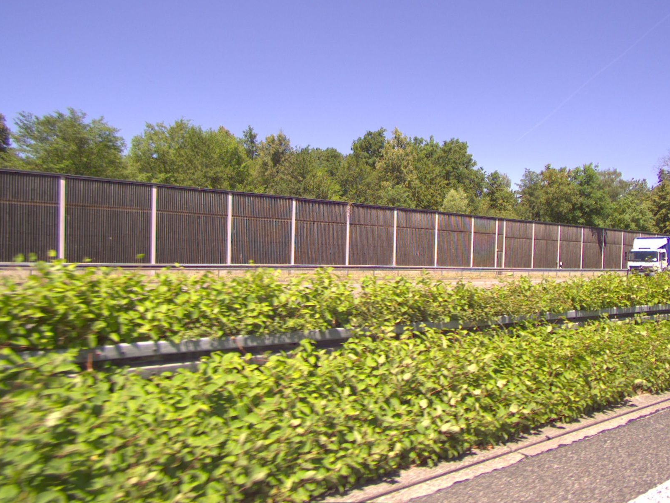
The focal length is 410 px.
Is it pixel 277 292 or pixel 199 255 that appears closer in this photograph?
pixel 277 292

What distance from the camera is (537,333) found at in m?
5.52

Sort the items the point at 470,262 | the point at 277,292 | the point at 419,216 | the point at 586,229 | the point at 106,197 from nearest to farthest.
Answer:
1. the point at 277,292
2. the point at 106,197
3. the point at 419,216
4. the point at 470,262
5. the point at 586,229

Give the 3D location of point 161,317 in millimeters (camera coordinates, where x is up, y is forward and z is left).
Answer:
(-521, 3423, 1429)

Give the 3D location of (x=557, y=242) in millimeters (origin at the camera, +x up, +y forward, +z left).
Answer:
(895, 40033, -21899)

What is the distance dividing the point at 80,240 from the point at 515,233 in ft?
108

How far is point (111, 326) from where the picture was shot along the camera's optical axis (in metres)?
3.17

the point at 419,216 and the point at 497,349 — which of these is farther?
the point at 419,216

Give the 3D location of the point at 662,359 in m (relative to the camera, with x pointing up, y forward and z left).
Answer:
(-1.27, 5.01, -4.05)

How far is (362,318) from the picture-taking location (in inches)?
167

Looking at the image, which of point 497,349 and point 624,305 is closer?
point 497,349

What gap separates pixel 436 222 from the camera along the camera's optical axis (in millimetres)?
31988

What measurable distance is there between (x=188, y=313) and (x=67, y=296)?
922 mm

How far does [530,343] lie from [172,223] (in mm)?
21193

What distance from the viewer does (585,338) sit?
17.9 ft

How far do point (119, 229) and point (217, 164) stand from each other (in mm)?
20594

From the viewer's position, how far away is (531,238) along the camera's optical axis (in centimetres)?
3798

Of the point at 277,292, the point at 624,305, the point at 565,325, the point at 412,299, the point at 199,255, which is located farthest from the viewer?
the point at 199,255

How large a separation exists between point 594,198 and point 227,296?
4743cm

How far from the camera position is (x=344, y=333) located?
13.6 ft

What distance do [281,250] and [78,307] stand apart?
22.6 m

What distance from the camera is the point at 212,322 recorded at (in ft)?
11.8

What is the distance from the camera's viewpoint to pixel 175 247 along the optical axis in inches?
891
